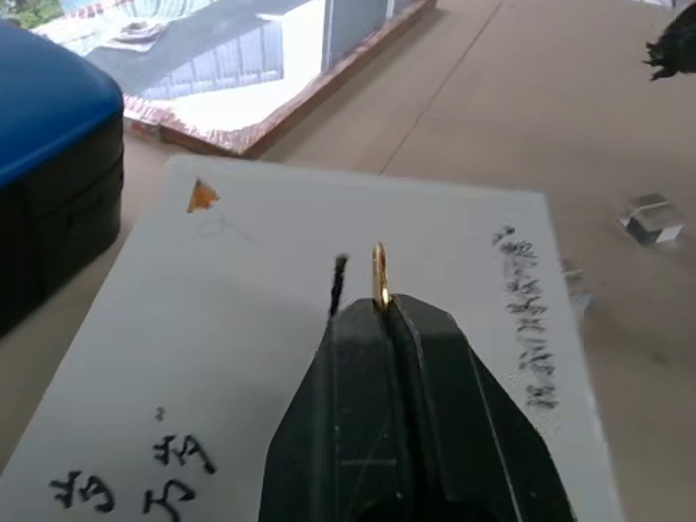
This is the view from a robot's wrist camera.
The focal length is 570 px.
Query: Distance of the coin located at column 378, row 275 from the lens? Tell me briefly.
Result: The coin located at column 378, row 275 is at a depth of 117 millimeters.
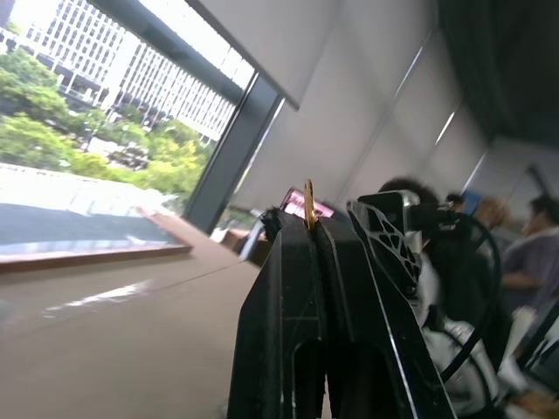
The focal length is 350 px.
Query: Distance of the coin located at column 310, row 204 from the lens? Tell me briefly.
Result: The coin located at column 310, row 204 is at a depth of 97 millimeters.
